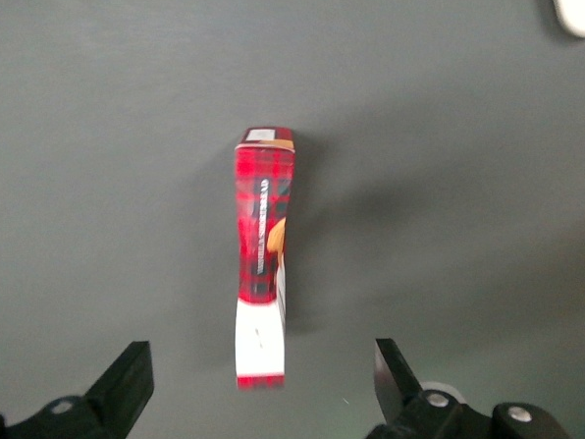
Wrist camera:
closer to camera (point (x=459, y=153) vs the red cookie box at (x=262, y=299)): The red cookie box at (x=262, y=299)
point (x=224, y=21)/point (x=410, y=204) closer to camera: Point (x=224, y=21)
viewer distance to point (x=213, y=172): 359 millimetres
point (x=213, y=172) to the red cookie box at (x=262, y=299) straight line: 135 millimetres
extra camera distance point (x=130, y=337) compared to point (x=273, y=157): 157 millimetres
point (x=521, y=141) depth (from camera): 370 millimetres
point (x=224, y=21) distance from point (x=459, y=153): 248 millimetres
